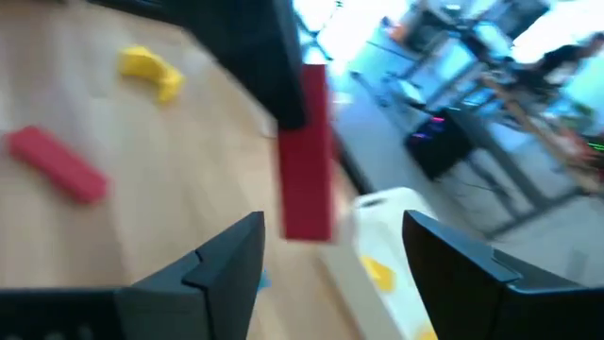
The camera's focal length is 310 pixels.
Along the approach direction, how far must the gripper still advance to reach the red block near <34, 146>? 13.3 centimeters
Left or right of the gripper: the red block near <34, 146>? Left
